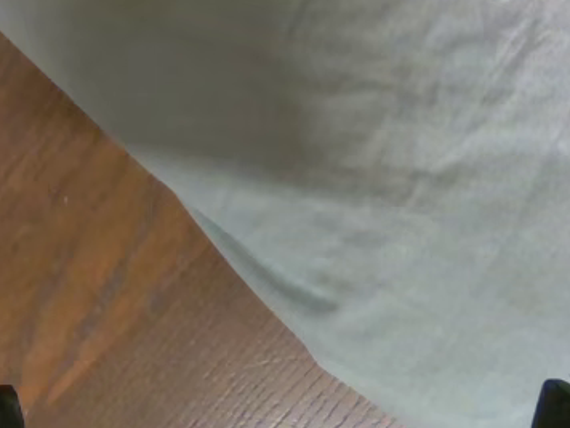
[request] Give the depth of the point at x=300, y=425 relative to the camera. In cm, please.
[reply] Roughly 22.7 centimetres
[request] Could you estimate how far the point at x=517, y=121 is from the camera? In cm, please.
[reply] Roughly 18.9 centimetres
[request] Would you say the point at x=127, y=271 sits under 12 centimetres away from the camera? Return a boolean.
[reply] False
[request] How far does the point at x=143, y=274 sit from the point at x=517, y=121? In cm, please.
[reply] Roughly 16.6 centimetres
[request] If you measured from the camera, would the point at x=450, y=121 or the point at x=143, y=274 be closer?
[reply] The point at x=450, y=121
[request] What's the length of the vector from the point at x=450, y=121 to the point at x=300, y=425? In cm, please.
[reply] Roughly 14.3 centimetres
